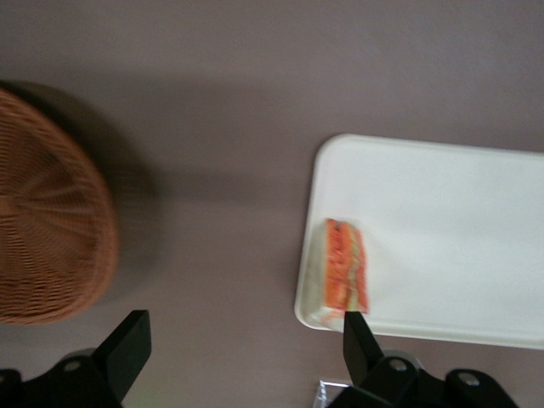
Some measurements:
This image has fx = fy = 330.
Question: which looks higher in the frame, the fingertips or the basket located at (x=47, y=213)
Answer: The basket located at (x=47, y=213) is higher in the frame.

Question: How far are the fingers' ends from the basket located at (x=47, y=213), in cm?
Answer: I'd put it at 34.6 cm.

